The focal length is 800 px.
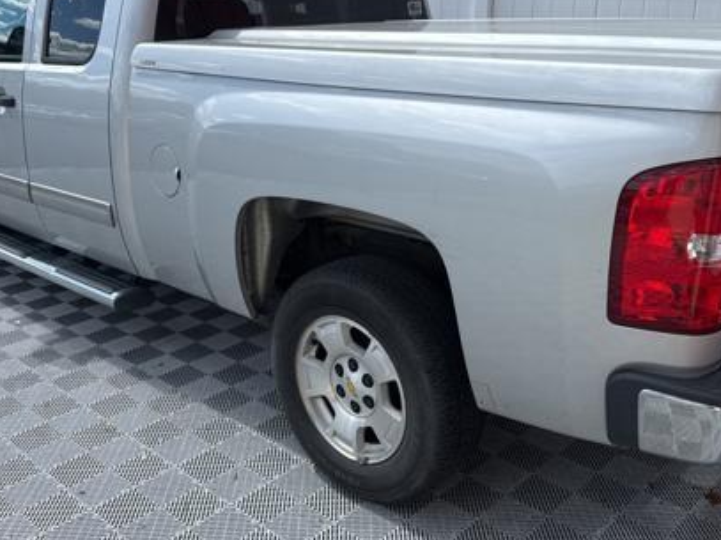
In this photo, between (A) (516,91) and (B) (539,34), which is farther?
(B) (539,34)

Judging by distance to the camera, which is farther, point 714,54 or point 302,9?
point 302,9

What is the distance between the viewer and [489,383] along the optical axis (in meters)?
2.33

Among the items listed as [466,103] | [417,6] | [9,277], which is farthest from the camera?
[9,277]

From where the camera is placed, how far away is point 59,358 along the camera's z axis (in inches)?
160

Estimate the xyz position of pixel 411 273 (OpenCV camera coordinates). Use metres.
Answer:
(0.17, 0.01, 2.62)

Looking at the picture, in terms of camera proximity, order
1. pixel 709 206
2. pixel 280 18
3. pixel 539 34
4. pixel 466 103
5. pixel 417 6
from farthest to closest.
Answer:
pixel 417 6, pixel 280 18, pixel 539 34, pixel 466 103, pixel 709 206

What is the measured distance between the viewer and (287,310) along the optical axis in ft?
9.39

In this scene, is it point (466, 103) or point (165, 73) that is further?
point (165, 73)

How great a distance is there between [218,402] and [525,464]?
4.51ft

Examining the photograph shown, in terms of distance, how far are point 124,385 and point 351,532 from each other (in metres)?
1.52

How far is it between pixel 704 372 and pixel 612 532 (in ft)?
3.18

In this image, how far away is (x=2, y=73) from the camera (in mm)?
3900

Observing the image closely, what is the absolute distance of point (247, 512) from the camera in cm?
287

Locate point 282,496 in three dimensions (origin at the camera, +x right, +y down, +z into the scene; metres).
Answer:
(-0.28, 0.82, 2.96)

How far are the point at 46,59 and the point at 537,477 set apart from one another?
2800 millimetres

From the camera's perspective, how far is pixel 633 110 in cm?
186

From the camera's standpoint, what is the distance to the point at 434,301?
2.53 m

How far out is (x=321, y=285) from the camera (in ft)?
8.91

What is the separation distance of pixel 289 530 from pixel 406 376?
718 millimetres

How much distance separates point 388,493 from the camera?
9.04 feet

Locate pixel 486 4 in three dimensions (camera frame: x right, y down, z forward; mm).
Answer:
(990, -2092, 6177)

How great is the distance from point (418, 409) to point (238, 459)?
984 mm
